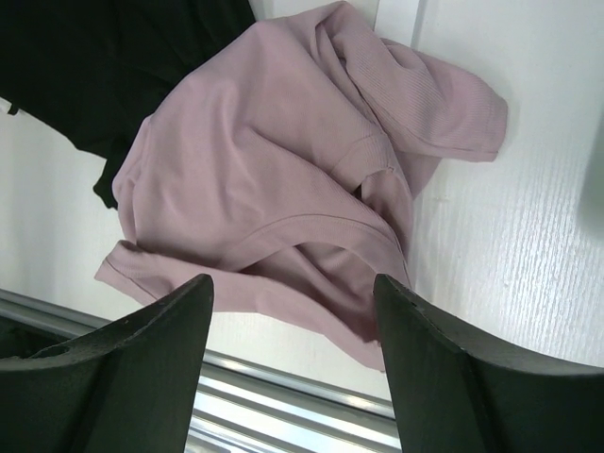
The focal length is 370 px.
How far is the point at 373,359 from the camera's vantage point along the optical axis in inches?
11.11

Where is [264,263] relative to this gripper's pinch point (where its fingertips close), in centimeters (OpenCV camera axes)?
(-2.9, 1.0, 17.6)

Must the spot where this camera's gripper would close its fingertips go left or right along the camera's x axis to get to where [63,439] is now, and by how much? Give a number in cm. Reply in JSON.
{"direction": "left", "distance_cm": 3.4}

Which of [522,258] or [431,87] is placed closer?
[431,87]

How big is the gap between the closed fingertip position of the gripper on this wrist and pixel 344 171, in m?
0.156

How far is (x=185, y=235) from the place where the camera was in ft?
1.068

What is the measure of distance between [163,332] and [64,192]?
42.6cm

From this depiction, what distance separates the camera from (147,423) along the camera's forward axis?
8.4 cm

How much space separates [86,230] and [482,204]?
41.4 cm

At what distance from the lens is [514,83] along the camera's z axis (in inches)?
10.15

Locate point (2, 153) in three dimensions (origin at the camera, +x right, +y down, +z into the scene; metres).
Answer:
(-0.385, -0.098, 0.470)

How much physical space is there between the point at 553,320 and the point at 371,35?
0.239 meters

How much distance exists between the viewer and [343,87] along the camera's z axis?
0.262 m

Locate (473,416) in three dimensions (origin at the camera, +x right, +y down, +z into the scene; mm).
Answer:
(31, 34, 66)

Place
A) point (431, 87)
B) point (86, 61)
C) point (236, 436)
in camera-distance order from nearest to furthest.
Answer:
1. point (431, 87)
2. point (86, 61)
3. point (236, 436)

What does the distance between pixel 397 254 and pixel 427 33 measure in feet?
0.549

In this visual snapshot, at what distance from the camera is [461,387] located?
2.80 inches

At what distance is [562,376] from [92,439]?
74mm

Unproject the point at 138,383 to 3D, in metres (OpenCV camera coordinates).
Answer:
(-0.035, 0.033, 0.079)

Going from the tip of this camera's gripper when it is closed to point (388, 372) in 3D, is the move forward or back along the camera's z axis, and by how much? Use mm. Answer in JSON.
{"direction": "back", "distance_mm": 22}

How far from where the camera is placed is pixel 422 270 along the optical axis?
292 millimetres

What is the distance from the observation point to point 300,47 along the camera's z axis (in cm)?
26.9

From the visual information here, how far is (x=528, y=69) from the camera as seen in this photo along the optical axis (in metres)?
0.254

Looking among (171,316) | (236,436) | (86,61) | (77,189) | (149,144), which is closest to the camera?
(171,316)

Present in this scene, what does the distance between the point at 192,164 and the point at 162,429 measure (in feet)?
0.783

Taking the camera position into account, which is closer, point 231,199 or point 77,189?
point 231,199

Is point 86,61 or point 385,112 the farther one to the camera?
point 86,61
